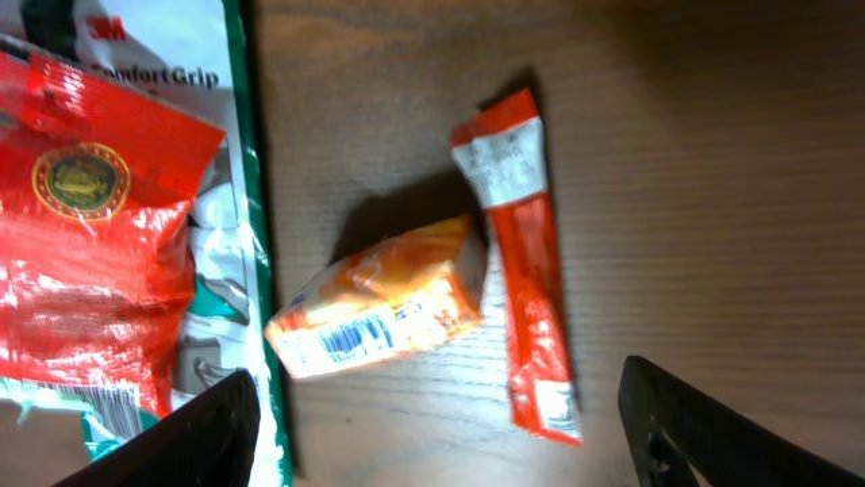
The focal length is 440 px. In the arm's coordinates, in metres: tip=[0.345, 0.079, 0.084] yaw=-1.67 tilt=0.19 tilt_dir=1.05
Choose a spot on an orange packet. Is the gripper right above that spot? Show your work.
Orange packet: at (388, 303)
Spot straight below the gripper: (452, 309)
Offset right in the picture ≈ -0.021 m
Offset up in the picture ≈ 0.000 m
Picture right, in the arm's axes = (cos(yaw), sin(yaw)) = (cos(-1.67), sin(-1.67)) = (-0.099, -0.995)
Picture up, in the arm's axes = (-sin(yaw), cos(yaw)) = (0.995, -0.099)
Move = offset right × picture right + offset up × picture up = -0.021 × (-0.099, -0.995) + 0.000 × (0.995, -0.099) = (0.002, 0.021) m
Target = tip + move = (0.345, 0.079) + (0.002, 0.021) = (0.347, 0.100) m
Distance to move = √(0.002² + 0.021²) = 0.021 m
Lined up (within 0.02 m)? 0.021 ≥ 0.02, so no
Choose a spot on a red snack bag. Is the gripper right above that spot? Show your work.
Red snack bag: at (496, 144)
Spot straight below the gripper: (452, 309)
Offset right in the picture ≈ 0.009 m
Offset up in the picture ≈ 0.046 m
Picture right, in the arm's axes = (cos(yaw), sin(yaw)) = (cos(-1.67), sin(-1.67)) = (-0.099, -0.995)
Picture up, in the arm's axes = (-sin(yaw), cos(yaw)) = (0.995, -0.099)
Move = offset right × picture right + offset up × picture up = 0.009 × (-0.099, -0.995) + 0.046 × (0.995, -0.099) = (0.045, -0.014) m
Target = tip + move = (0.345, 0.079) + (0.045, -0.014) = (0.390, 0.065) m
Distance to move = √(0.045² + (-0.014)²) = 0.047 m
Lined up (within 0.02 m)? 0.047 ≥ 0.02, so no
